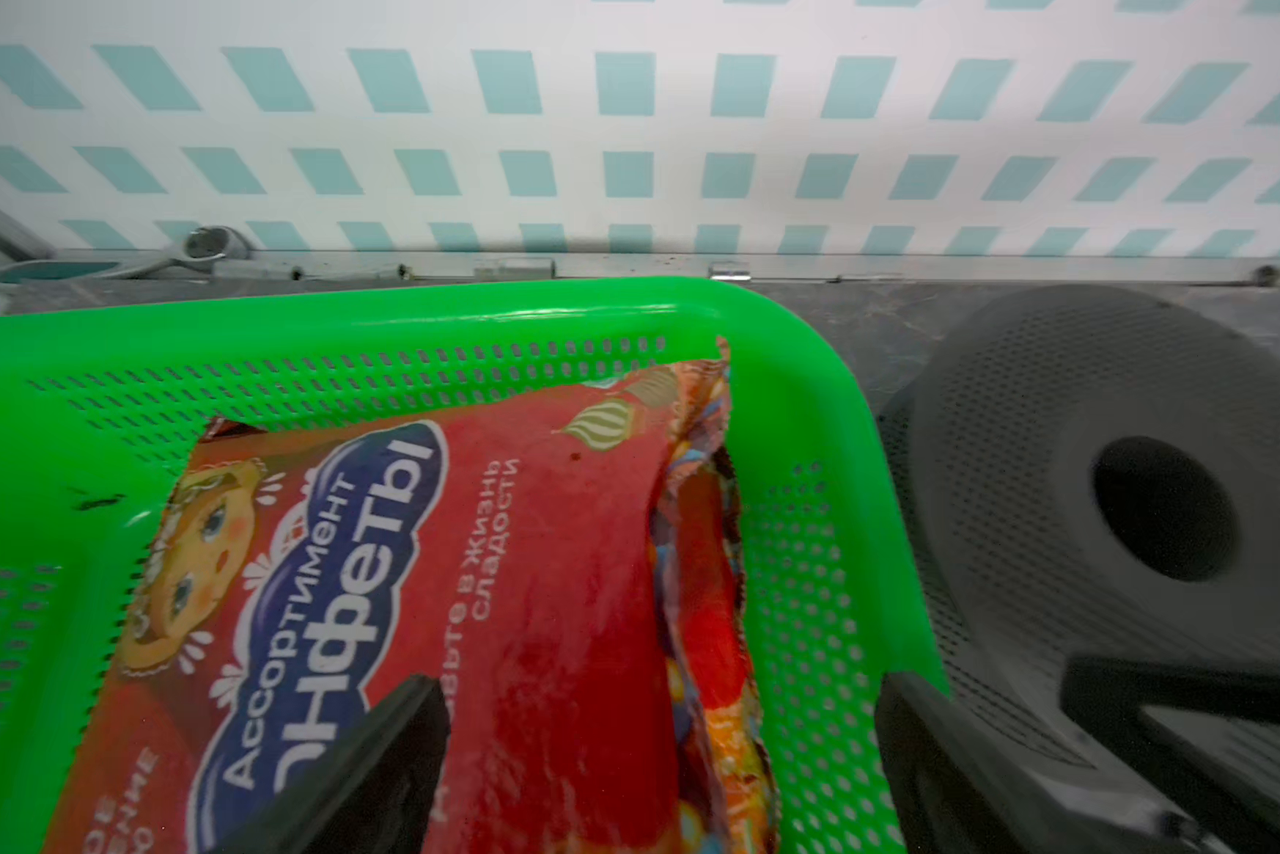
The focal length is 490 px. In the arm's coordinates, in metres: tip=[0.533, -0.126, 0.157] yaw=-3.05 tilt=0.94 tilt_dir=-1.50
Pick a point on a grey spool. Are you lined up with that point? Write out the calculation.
Grey spool: at (1130, 460)
Going straight down, the gripper lands at: (649, 705)
Gap right in the image: about 0.205 m
Gap up in the image: about 0.085 m
Image right, in the arm's axes = (cos(yaw), sin(yaw)) = (cos(-3.05), sin(-3.05)) = (-0.996, -0.091)
Image up, in the arm's axes = (-sin(yaw), cos(yaw)) = (0.091, -0.996)
Move = gap right * image right + gap up * image up = 0.205 * (-0.996, -0.091) + 0.085 * (0.091, -0.996) = (-0.196, -0.103) m
Target = tip + move = (0.533, -0.126) + (-0.196, -0.103) = (0.337, -0.229) m
Distance to move = sqrt((-0.196)^2 + (-0.103)^2) = 0.221 m
Lined up (within 0.02 m)? 0.221 >= 0.02, so no
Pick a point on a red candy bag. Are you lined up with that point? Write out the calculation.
Red candy bag: at (465, 545)
Going straight down, the gripper lands at: (649, 705)
Gap right in the image: about -0.048 m
Gap up in the image: about 0.036 m
Image right, in the arm's axes = (cos(yaw), sin(yaw)) = (cos(-3.05), sin(-3.05)) = (-0.996, -0.091)
Image up, in the arm's axes = (-sin(yaw), cos(yaw)) = (0.091, -0.996)
Move = gap right * image right + gap up * image up = -0.048 * (-0.996, -0.091) + 0.036 * (0.091, -0.996) = (0.051, -0.031) m
Target = tip + move = (0.533, -0.126) + (0.051, -0.031) = (0.584, -0.157) m
Distance to move = sqrt(0.051^2 + (-0.031)^2) = 0.060 m
Lined up (within 0.02 m)? 0.060 >= 0.02, so no
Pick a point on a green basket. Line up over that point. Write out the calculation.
Green basket: at (80, 398)
Going straight down, the gripper lands at: (649, 705)
Gap right in the image: about -0.223 m
Gap up in the image: about 0.099 m
Image right, in the arm's axes = (cos(yaw), sin(yaw)) = (cos(-3.05), sin(-3.05)) = (-0.996, -0.091)
Image up, in the arm's axes = (-sin(yaw), cos(yaw)) = (0.091, -0.996)
Move = gap right * image right + gap up * image up = -0.223 * (-0.996, -0.091) + 0.099 * (0.091, -0.996) = (0.231, -0.078) m
Target = tip + move = (0.533, -0.126) + (0.231, -0.078) = (0.764, -0.204) m
Distance to move = sqrt(0.231^2 + (-0.078)^2) = 0.244 m
Lined up before the move (within 0.02 m)? 0.244 >= 0.02, so no
